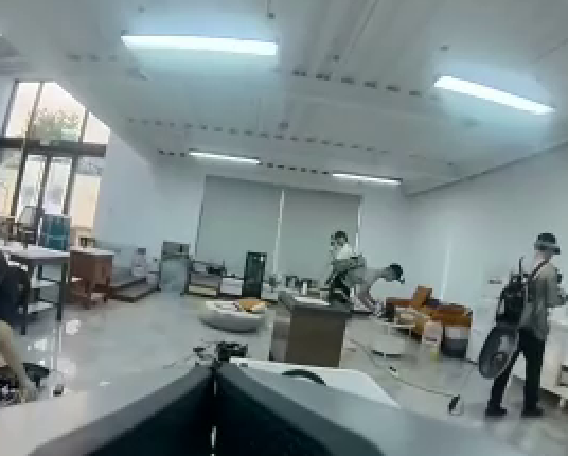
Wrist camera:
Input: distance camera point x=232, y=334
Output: ~13.4 ft
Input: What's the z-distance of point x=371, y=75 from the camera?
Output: ~9.7 ft
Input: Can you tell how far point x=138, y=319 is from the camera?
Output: ~12.7 ft
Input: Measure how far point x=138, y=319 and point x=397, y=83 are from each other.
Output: ~13.7 ft
